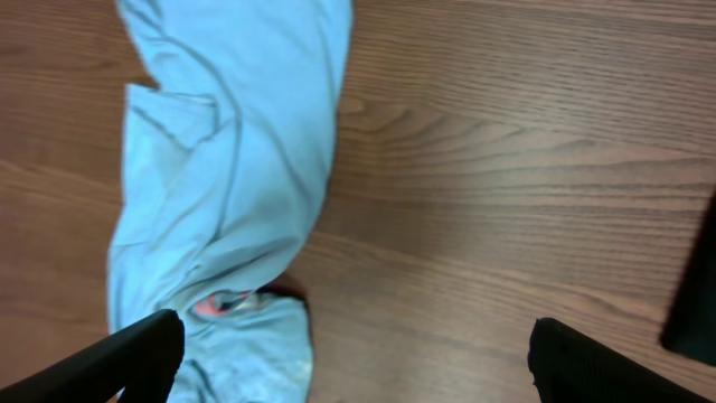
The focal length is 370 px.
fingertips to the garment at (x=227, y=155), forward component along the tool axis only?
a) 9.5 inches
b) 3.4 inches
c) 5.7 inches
a
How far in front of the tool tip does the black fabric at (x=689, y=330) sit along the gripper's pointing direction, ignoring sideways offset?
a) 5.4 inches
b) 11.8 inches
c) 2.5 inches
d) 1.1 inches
a
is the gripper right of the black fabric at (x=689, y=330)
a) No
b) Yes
a
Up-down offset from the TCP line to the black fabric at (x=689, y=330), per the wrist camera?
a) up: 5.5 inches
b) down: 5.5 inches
b
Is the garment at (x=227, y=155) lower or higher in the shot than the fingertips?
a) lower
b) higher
b
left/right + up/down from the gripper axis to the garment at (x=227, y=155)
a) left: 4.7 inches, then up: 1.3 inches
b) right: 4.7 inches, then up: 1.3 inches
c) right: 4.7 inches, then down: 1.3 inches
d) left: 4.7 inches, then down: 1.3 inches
d
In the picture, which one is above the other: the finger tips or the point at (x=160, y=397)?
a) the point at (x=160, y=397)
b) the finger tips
b
